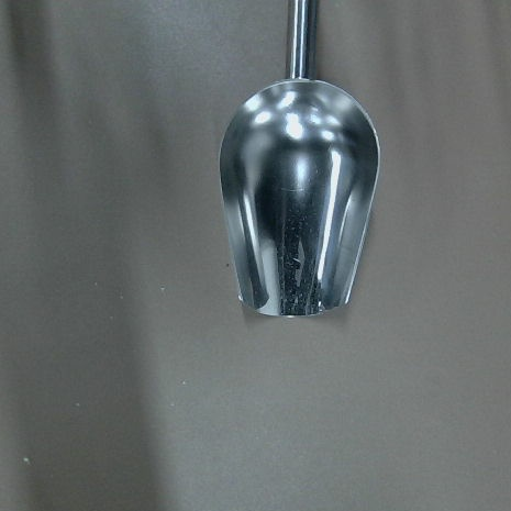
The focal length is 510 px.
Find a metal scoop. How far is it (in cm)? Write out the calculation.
Location: (299, 153)
Opposite edges: (220, 157), (378, 157)
Apparent span = 378 - 220 = 158 px
Physical span ≈ 9.5 cm
Depth = focal length · physical span / apparent span = 510 · 9.5 / 158 = 30.7 cm
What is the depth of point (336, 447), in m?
0.341
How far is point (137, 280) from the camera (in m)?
0.335
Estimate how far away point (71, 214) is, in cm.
33.3
